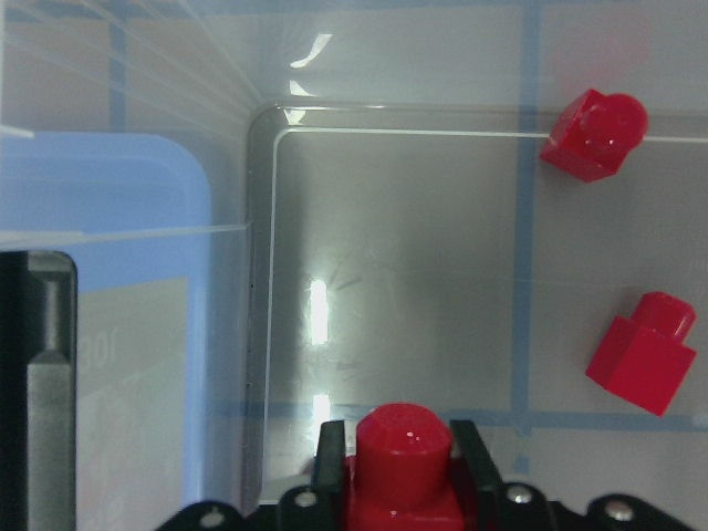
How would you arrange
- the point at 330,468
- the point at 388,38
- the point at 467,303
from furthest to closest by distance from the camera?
1. the point at 467,303
2. the point at 388,38
3. the point at 330,468

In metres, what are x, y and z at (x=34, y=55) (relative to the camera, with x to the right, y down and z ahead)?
(-0.092, -0.060, 0.146)

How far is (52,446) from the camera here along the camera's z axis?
0.14 m

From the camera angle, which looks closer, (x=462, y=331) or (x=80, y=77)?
(x=80, y=77)

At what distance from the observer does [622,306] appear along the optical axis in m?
0.28

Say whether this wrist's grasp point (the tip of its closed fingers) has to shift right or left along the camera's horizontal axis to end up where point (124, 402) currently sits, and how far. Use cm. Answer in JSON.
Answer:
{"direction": "left", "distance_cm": 9.5}

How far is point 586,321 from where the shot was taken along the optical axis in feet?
0.94

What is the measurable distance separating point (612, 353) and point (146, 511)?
0.23 meters

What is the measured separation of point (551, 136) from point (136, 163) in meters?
0.20

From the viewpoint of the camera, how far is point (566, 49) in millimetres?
271

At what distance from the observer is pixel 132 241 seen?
19.1 cm

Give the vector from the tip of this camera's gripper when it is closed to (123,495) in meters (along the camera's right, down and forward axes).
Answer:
(-0.096, 0.024, 0.023)

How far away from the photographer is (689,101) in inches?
10.74

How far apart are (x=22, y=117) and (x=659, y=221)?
0.963 ft

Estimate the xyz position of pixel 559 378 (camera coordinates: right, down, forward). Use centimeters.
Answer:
(11.5, 6.3, 29.1)

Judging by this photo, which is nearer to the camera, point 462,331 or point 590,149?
point 590,149

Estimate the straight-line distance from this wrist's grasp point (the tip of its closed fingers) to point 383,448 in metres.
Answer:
0.04

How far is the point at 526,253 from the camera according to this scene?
0.29m

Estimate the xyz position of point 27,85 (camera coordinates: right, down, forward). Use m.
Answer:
(-0.093, -0.051, 0.144)

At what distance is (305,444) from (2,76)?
0.784 ft

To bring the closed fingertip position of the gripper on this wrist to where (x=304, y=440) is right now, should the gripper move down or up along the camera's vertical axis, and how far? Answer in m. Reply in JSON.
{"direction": "down", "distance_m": 0.046}

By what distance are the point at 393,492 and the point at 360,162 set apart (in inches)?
8.10

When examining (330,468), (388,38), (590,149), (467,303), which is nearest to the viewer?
(330,468)

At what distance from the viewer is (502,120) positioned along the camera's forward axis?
283 mm

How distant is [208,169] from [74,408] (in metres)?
0.14

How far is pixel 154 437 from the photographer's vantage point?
0.21 meters

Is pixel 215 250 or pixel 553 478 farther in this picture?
pixel 553 478
